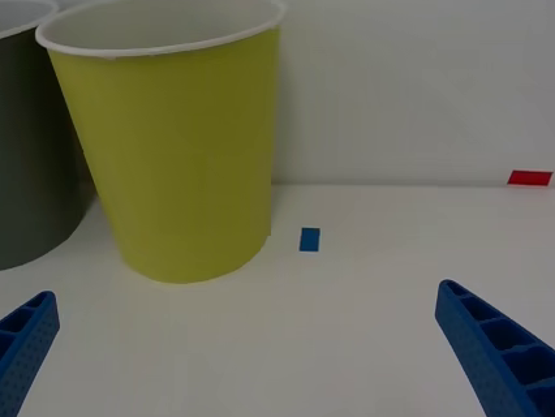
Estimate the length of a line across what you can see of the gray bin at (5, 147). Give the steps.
Actual size ≈ 27.3 cm
Edges: (10, 0), (10, 266)
Size in the image = 266 - 0 = 266 px
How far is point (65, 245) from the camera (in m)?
0.534
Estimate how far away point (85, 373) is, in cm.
39.3
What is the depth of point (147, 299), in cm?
46.1
